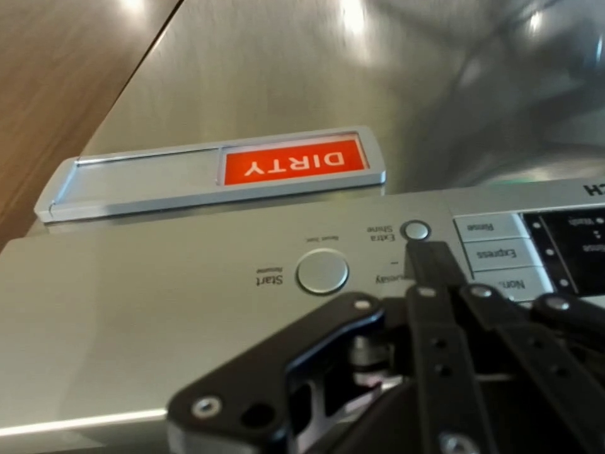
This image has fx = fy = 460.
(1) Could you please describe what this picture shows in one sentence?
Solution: A black gripper is held over the silver control panel of an appliance, next to a sliding sign with a red section reading "DIRTY".
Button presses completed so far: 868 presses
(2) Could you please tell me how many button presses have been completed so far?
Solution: 868 presses
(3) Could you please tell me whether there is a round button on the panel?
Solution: Yes, there are round buttons on the panel.
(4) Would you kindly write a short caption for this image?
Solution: A robot gripper reaches towards the buttons on a metallic appliance panel.
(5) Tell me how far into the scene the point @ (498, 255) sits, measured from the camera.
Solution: about 7.3 inches
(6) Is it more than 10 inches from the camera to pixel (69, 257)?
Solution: no
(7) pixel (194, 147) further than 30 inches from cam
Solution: no
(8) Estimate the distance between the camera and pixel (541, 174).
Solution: about 10.0 inches
